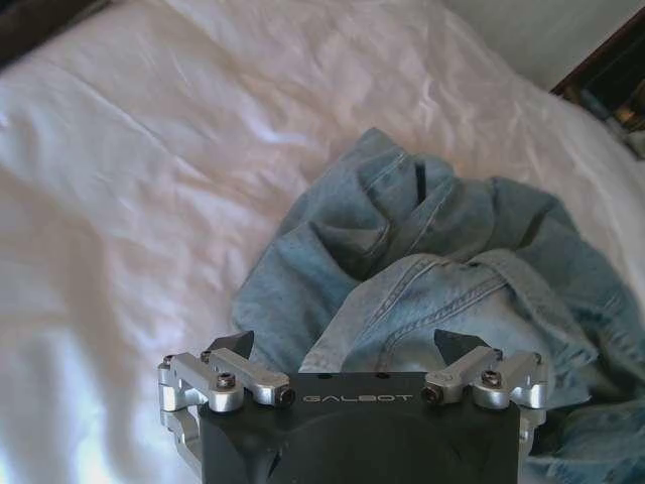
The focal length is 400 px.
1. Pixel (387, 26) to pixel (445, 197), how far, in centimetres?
Approximately 66.1 centimetres.
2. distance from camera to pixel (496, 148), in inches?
Roughly 32.9 inches from the viewpoint.
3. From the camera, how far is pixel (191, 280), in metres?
The depth is 0.328 metres.
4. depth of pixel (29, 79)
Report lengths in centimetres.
Roughly 30.9 centimetres from the viewpoint.
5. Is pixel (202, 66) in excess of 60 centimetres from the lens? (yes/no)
No
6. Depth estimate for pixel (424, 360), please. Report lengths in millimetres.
301 millimetres, roughly.
